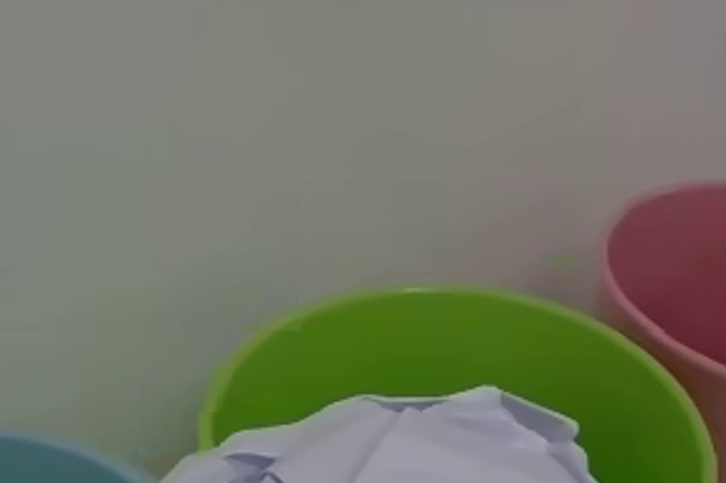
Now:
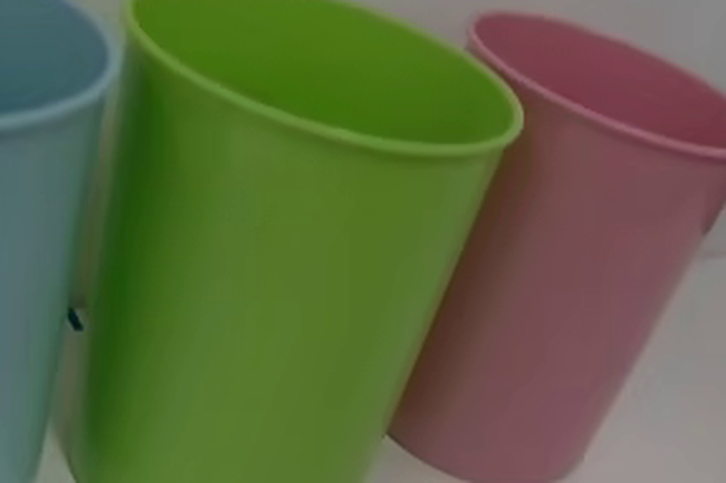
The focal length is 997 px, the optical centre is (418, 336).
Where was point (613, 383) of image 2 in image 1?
out of view
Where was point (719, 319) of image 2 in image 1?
out of view
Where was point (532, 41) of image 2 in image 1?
[667, 218]
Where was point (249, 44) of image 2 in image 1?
[346, 364]
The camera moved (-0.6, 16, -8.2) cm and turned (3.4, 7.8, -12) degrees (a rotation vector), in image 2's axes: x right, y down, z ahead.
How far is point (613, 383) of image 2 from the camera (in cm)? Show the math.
In image 1: out of view, so can't triangulate
Depth by eye ≈ 55.2 cm
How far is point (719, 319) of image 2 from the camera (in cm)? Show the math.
In image 1: out of view, so can't triangulate
Depth by eye ≈ 84.0 cm
